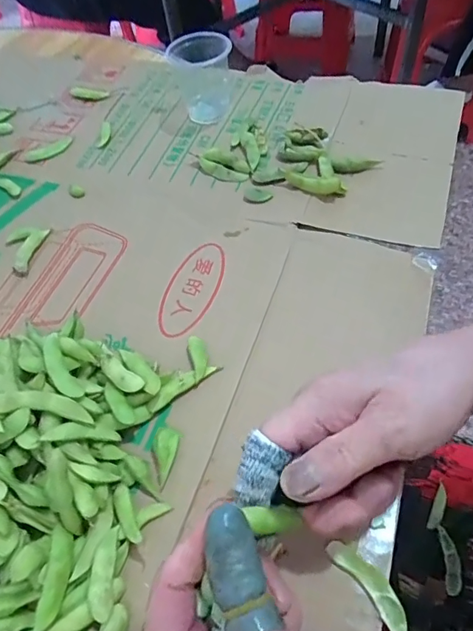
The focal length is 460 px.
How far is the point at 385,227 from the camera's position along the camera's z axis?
18.28 inches

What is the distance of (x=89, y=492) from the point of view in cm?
25.9

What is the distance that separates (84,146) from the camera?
490 mm

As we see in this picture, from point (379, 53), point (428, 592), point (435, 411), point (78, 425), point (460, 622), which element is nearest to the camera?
point (435, 411)

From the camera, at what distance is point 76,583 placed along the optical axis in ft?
0.832

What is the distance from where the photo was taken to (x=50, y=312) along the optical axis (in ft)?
1.240

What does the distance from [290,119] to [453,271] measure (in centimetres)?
92.2

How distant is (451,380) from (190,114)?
40.2 cm

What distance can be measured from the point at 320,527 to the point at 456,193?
138.8cm

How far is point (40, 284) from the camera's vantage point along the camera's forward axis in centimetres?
39.5

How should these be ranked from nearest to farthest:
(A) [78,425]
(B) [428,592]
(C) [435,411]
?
(C) [435,411] → (A) [78,425] → (B) [428,592]

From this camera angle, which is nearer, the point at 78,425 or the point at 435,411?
the point at 435,411

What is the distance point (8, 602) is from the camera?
0.806 ft

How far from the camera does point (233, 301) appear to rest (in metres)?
0.362

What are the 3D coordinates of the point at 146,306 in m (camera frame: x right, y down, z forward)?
(-0.073, -0.008, 0.377)

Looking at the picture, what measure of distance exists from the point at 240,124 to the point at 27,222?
9.17 inches

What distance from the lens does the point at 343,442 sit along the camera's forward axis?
0.676 ft

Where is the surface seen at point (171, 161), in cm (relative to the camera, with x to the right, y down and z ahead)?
(-6.5, -15.4, 46.1)

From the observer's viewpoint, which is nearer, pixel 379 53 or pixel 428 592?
pixel 428 592

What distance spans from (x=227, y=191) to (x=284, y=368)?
185mm

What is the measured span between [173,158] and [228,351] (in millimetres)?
226

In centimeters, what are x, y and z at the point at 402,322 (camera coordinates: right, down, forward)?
(12.2, 0.5, 34.0)

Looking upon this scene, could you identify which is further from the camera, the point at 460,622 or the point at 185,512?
the point at 460,622
